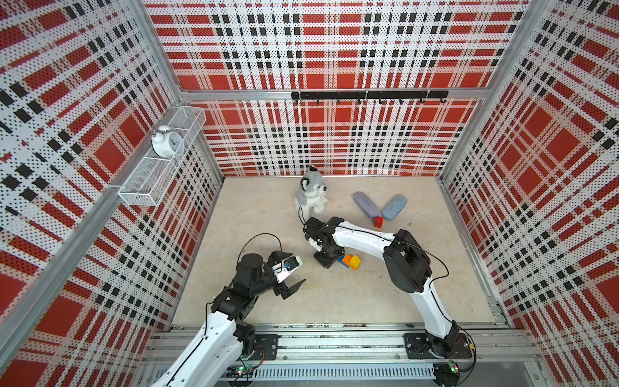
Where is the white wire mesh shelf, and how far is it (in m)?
(144, 185), 0.694 m
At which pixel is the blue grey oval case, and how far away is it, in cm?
(398, 202), 109.0 cm
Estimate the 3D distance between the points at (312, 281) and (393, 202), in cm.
50.8
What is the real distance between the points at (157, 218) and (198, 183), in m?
0.30
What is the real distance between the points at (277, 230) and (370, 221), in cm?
41.5
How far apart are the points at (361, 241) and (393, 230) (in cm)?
47.6
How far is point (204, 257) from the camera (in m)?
0.95
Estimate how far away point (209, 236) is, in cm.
104.1
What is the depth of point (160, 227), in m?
0.82
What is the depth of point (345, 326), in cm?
81.1
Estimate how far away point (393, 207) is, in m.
1.08
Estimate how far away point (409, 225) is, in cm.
104.6
